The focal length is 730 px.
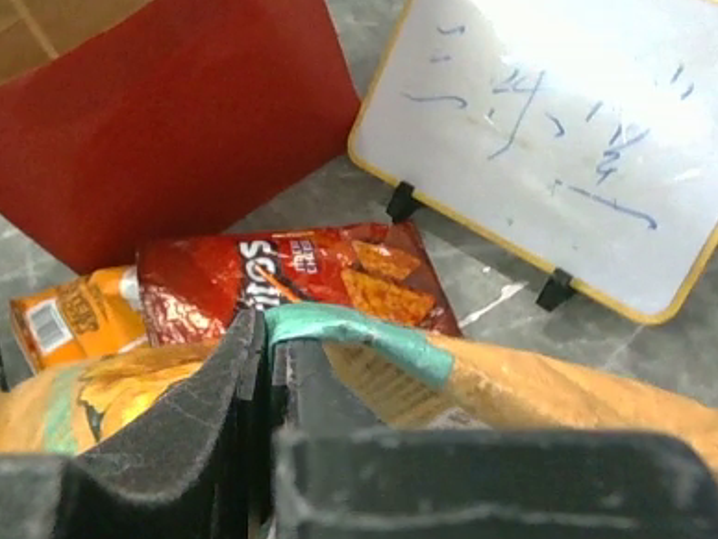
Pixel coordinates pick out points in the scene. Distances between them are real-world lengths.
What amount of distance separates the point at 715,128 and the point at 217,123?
349mm

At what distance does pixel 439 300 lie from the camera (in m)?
0.55

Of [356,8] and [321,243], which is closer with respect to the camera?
[321,243]

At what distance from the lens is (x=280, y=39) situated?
531mm

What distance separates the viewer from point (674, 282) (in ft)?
1.61

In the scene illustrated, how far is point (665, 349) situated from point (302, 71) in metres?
0.33

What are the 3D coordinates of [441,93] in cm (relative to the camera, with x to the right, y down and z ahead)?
(6.6, -14.2, 58.9)

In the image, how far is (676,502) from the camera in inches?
1.36

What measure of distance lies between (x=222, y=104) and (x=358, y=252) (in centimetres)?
15.3

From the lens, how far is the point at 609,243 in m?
0.51

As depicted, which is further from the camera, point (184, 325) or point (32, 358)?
point (32, 358)

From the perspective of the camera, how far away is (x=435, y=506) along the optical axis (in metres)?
0.04

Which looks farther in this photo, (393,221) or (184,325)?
(393,221)

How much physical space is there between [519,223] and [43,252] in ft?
1.58

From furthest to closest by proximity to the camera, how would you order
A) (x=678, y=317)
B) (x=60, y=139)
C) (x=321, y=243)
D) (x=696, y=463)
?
1. (x=321, y=243)
2. (x=678, y=317)
3. (x=60, y=139)
4. (x=696, y=463)

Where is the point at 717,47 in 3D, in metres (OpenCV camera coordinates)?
(0.229, -0.142, 0.475)

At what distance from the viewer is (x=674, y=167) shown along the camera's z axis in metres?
0.49

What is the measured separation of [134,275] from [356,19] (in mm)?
397

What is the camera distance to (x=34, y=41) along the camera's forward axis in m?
0.58

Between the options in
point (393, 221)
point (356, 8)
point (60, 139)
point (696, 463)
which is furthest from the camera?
point (356, 8)

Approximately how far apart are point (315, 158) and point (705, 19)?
0.33 meters

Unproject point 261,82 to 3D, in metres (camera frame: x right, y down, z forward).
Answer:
(-0.075, -0.144, 0.551)

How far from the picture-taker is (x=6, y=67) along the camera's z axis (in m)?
0.58
